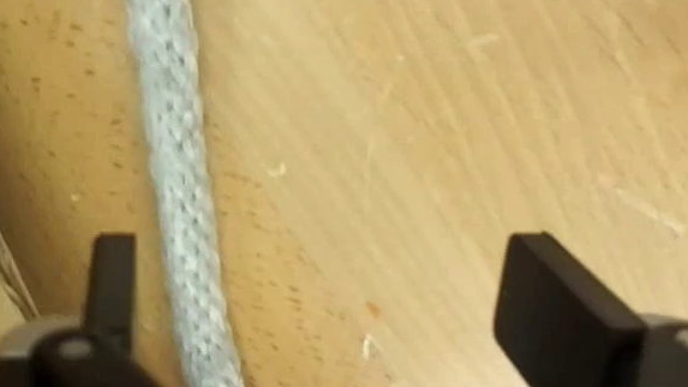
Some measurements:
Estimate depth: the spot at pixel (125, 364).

about 0.113 meters

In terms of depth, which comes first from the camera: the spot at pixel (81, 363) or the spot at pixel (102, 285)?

the spot at pixel (81, 363)

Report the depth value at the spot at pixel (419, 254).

about 0.266 meters

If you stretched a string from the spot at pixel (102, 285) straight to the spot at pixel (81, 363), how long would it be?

about 0.026 meters

